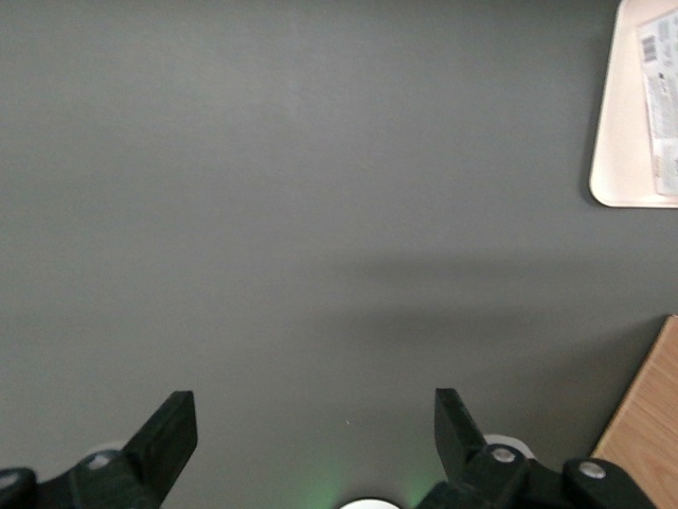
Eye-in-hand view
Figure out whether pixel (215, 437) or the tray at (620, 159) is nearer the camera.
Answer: The tray at (620, 159).
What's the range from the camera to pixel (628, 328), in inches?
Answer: About 23.7 inches.
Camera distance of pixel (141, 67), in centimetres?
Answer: About 51.8 centimetres.
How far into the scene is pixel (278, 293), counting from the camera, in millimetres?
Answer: About 594 millimetres.
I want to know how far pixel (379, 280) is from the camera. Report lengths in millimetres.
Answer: About 587 millimetres.
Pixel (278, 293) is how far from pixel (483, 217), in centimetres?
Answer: About 30.7 centimetres.
